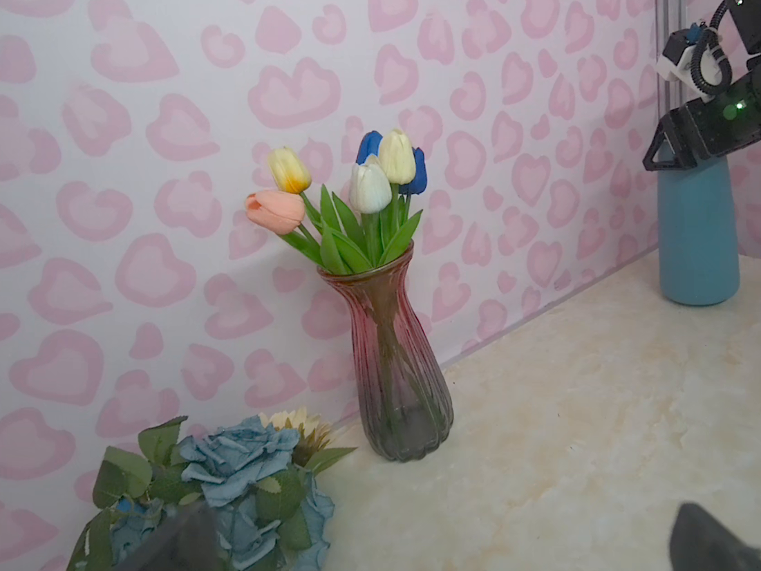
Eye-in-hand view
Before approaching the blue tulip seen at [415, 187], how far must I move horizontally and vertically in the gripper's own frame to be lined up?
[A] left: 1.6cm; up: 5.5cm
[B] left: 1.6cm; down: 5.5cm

B

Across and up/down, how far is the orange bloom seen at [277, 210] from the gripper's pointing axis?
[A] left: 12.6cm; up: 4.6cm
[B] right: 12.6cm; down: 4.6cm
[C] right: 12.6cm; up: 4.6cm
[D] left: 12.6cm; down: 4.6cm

D

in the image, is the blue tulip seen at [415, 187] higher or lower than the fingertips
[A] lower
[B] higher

B

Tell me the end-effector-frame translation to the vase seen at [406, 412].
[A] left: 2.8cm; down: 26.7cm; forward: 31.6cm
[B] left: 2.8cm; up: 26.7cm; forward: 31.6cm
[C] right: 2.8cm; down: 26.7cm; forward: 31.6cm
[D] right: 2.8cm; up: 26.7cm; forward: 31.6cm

A

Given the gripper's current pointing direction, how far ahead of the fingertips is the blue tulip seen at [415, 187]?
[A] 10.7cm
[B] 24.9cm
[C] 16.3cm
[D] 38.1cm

D

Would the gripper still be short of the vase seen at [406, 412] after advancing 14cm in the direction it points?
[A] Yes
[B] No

A

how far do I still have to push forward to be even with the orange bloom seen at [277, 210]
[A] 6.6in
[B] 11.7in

B

